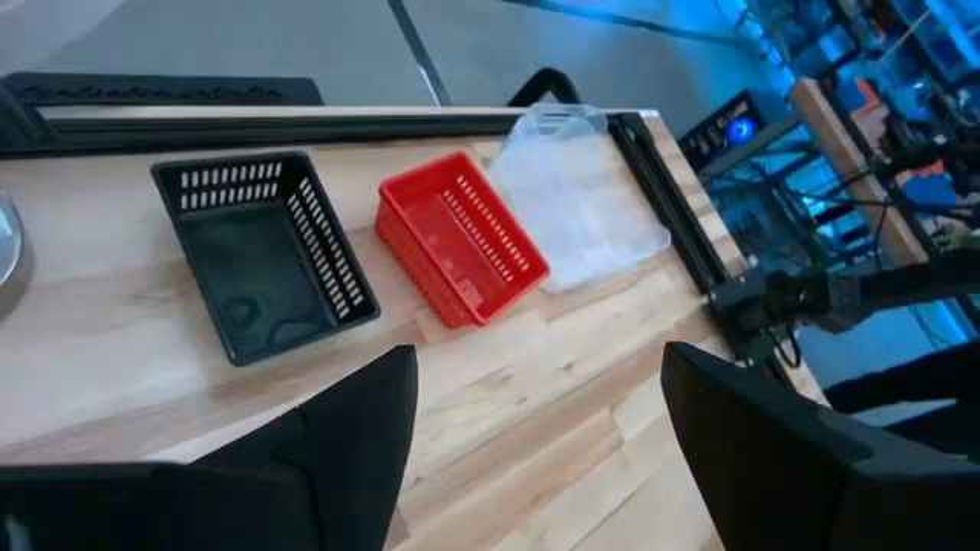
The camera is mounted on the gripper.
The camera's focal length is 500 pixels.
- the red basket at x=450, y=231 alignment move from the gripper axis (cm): left: 6, down: 8
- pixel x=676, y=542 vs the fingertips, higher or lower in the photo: lower
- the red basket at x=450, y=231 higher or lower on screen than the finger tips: higher
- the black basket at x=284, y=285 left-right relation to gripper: left
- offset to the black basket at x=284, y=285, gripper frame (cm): left: 19, down: 9, forward: 29
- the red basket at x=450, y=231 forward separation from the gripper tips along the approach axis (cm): 42
